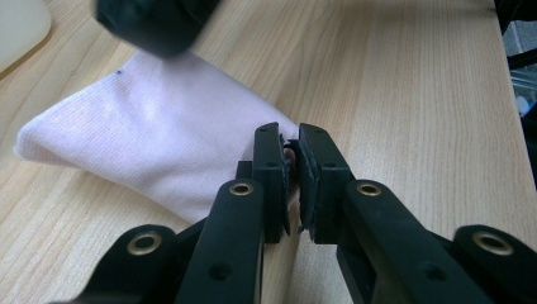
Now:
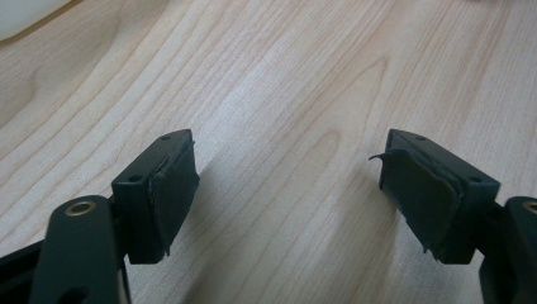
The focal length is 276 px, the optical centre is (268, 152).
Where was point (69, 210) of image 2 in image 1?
on the gripper
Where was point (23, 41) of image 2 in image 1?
out of view
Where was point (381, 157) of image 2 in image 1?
on the gripper
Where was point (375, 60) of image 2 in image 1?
out of view
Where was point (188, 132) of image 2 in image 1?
on the gripper
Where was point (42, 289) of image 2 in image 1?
on the gripper
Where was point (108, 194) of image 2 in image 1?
on the gripper
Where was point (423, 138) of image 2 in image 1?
on the gripper
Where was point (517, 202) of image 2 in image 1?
on the gripper
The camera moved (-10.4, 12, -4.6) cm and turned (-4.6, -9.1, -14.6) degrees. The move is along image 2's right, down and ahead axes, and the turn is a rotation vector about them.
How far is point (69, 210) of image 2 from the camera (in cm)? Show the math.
In image 1: it moves with the camera, so can't triangulate
Depth: about 6.0 cm
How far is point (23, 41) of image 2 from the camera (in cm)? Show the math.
In image 1: out of view, so can't triangulate
Depth: about 13.6 cm
